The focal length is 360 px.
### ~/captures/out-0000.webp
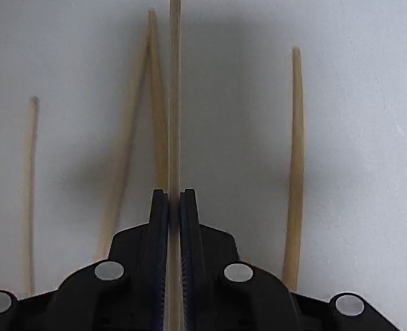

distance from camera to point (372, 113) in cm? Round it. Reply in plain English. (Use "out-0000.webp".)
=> From the lens, point (372, 113) is about 21 cm away.
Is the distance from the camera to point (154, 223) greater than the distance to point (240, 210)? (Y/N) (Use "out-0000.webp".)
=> N.
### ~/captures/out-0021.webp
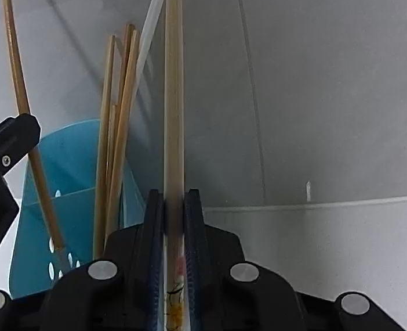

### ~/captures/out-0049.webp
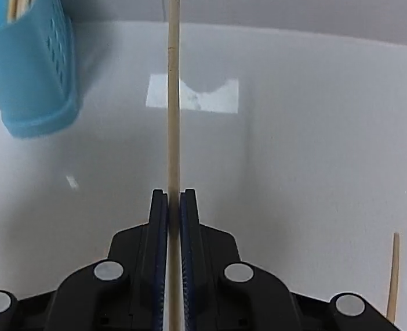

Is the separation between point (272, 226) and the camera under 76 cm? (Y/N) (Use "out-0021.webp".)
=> Y.
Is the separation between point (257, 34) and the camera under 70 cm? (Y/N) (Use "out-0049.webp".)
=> Y.
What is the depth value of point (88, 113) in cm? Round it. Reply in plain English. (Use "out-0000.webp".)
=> The range from the camera to point (88, 113) is 19 cm.
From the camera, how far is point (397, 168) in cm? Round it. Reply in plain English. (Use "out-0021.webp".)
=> Point (397, 168) sits 29 cm from the camera.
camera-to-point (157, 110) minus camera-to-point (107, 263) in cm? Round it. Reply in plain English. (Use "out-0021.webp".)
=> Taking point (107, 263) as the reference, point (157, 110) is farther away by 18 cm.
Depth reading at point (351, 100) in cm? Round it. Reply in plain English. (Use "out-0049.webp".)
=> Along the camera's viewing axis, point (351, 100) is 34 cm out.
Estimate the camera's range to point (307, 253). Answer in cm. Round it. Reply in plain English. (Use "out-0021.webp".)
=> Point (307, 253) sits 31 cm from the camera.
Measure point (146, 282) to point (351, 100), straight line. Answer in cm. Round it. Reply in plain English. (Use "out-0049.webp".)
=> The direct distance between point (146, 282) and point (351, 100) works out to 32 cm.
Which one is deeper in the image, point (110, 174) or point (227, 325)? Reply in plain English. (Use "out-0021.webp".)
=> Of point (227, 325) and point (110, 174), the camera is farther from point (110, 174).
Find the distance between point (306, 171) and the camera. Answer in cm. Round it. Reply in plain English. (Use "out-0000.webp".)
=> From where the picture was taken, point (306, 171) is about 20 cm away.
